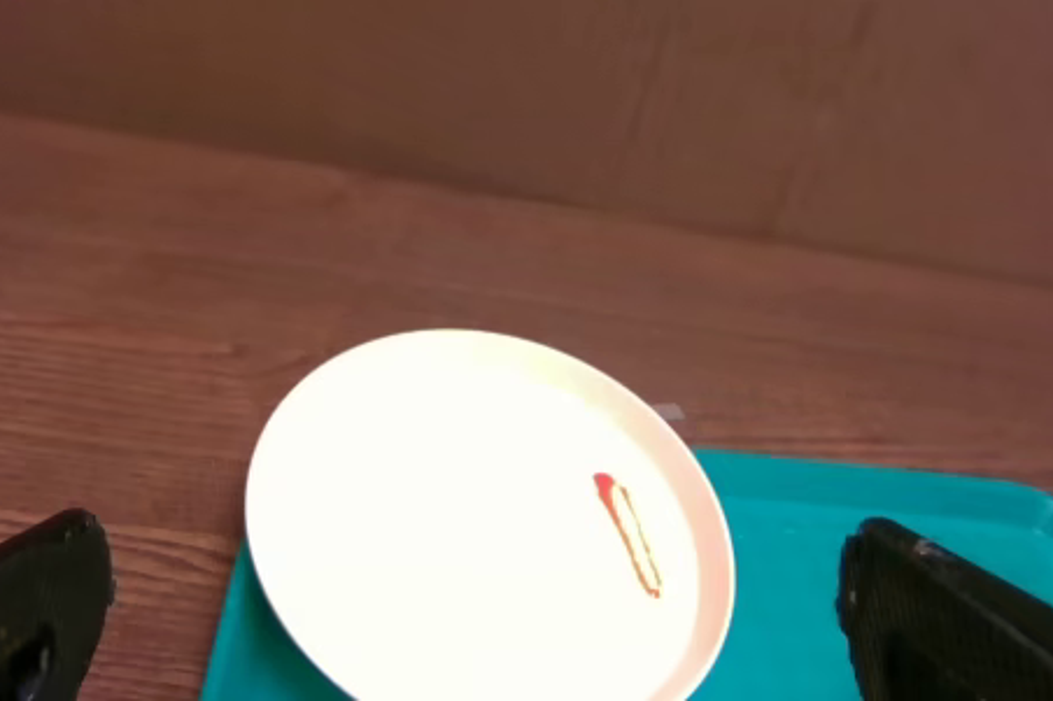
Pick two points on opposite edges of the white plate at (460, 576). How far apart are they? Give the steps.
True size ≈ 18.2 cm
Opposite edges: (247, 517), (720, 513)
Apparent size = sqrt((720 - 247)^2 + (517 - 513)^2) = 473 px
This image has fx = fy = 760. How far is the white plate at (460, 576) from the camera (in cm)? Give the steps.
Distance = focal length * true size / apparent size = 760 * 18.2 / 473 = 29.2 cm
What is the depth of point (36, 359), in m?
0.347
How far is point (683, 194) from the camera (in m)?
0.620
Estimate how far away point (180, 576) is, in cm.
26.8
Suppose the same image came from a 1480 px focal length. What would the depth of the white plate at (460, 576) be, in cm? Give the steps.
Distance = focal length * true size / apparent size = 1480 * 18.2 / 473 = 56.9 cm
